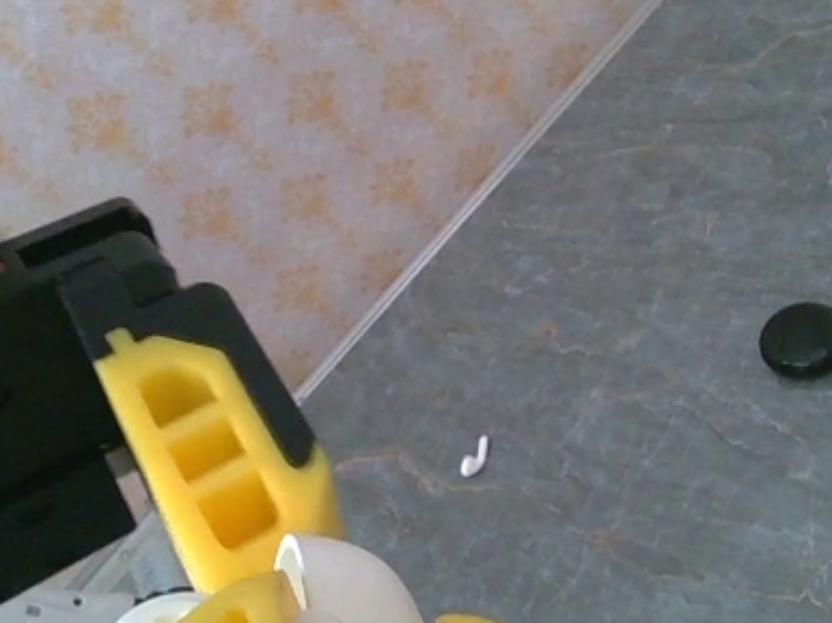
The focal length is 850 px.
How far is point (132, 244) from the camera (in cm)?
16.2
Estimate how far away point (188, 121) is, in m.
0.724
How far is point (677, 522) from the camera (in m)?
0.501
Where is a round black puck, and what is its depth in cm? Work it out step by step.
Position in the image: (802, 341)
Opposite edges: (805, 302), (805, 378)
Span in pixels = 378 − 302 = 76 px
True span ≈ 4.7 cm
Depth = focal length × true span ÷ span in pixels = 850 × 4.7 ÷ 76 = 52.6 cm
